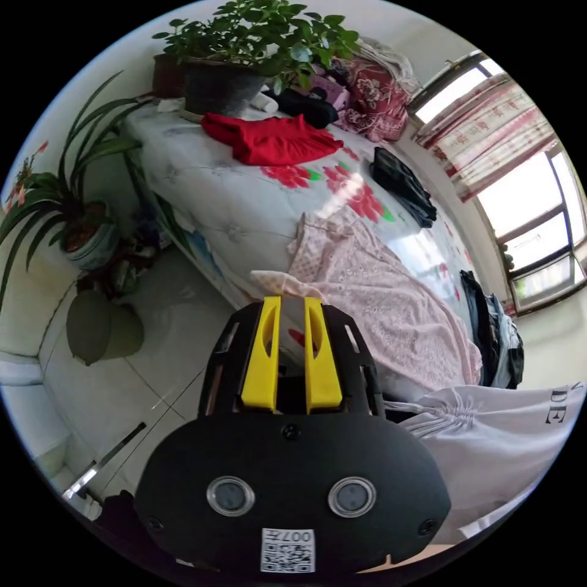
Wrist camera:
- More than 9 in between the camera and the spot at x=204, y=226? Return JSON.
- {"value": true}
- In terms of distance to the camera, which is greater: the spot at x=194, y=322 or the spot at x=318, y=195? Return JSON.
- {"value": "spot at x=194, y=322"}
- What's farther from the viewpoint: the spot at x=422, y=239 or the spot at x=241, y=184? Return JSON.
- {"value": "spot at x=422, y=239"}
